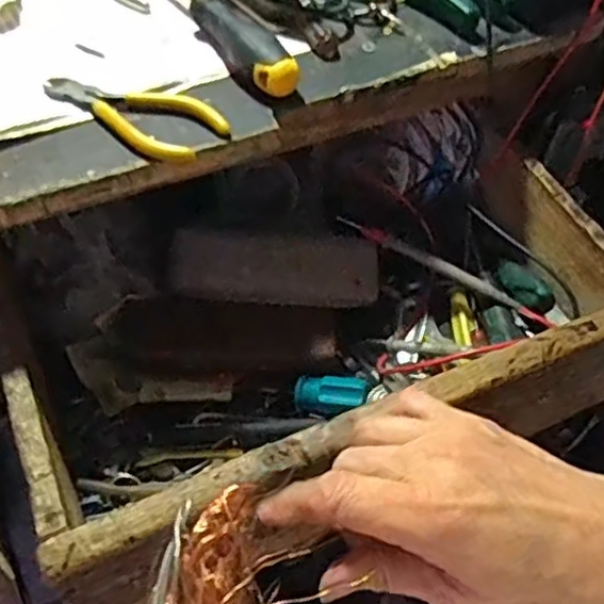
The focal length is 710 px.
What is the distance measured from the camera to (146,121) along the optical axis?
0.419 metres

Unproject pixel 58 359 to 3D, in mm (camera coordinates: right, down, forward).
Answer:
(-168, 40, 501)

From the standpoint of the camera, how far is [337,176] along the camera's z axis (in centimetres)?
60.4

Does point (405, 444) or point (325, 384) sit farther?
point (325, 384)

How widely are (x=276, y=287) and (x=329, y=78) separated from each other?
0.498ft

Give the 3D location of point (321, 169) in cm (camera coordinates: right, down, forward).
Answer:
(1.6, -11.2, 60.7)

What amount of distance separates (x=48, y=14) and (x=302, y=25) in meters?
0.166

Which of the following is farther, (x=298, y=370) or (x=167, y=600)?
(x=298, y=370)

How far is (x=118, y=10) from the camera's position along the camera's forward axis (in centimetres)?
48.3

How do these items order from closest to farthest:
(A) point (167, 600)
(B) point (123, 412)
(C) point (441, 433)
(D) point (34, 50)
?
(A) point (167, 600) → (C) point (441, 433) → (D) point (34, 50) → (B) point (123, 412)

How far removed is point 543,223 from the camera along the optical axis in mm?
526

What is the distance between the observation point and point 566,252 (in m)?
0.516

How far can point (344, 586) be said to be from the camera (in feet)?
1.004

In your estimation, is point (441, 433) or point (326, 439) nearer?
point (441, 433)

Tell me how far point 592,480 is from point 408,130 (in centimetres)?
37.4

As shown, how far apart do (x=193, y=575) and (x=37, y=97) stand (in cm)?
28.8

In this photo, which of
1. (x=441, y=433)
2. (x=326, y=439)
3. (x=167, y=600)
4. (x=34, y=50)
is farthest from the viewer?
(x=34, y=50)

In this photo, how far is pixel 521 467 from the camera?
30.2 centimetres

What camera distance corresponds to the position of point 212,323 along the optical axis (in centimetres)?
50.9

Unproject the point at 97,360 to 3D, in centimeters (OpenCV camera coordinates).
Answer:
(-14.2, 4.1, 50.1)

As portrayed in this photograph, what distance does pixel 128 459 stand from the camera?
0.472m

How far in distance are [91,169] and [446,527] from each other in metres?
0.261

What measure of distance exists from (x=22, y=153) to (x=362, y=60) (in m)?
0.218
